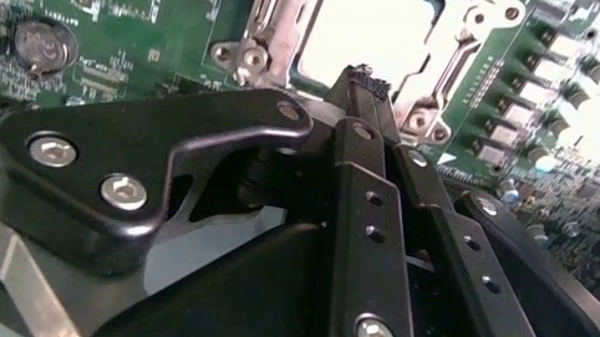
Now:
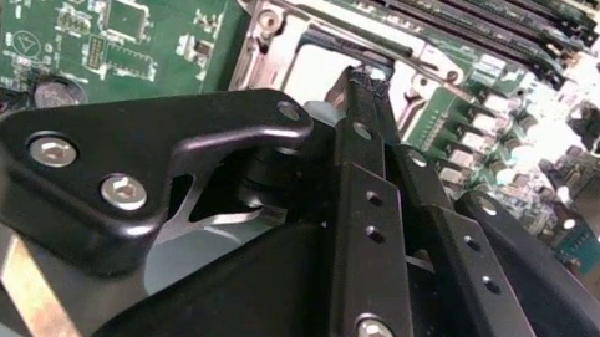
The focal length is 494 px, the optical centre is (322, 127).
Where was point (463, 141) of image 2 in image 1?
[521, 94]
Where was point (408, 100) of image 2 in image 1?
[459, 42]
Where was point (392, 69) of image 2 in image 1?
[442, 2]
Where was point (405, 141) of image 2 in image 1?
[451, 94]
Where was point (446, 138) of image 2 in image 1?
[499, 92]
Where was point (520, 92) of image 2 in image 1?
[592, 34]
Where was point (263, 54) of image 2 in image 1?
out of view
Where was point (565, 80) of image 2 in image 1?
out of view
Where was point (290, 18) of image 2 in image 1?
out of view
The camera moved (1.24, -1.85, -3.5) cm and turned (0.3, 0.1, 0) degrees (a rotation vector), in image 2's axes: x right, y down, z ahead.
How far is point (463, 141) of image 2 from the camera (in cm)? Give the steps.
Match in image 1: (521, 94)
Lens distortion: small
Without the rotation = (521, 94) rotated by (-0.3, -0.1, 0) degrees = (520, 97)
Disparity in x = 520 - 463 = 57 px
Pixels from centre = 520 - 322 = 198 px
Depth = (focal length * move right - pixels from centre * move ahead) / disparity = (494 * 1.24 - 198 * (-3.5)) / 57 = (612.56 - (-693)) / 57 = 1305.56 / 57 = 22.9 cm
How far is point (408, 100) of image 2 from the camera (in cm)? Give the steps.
Match in image 1: (459, 42)
Lens distortion: small
Without the rotation = (459, 42) rotated by (-0.3, -0.1, 0) degrees = (458, 45)
Disparity in y = 45 - 100 = -55 px
Pixels from centre = 45 - 127 = -82 px
Depth = (focal length * move down - pixels from centre * move ahead) / disparity = (494 * (-1.85) - (-82) * (-3.5)) / (-55) = (-913.9 - 287) / (-55) = -1200.9 / (-55) = 21.8 cm
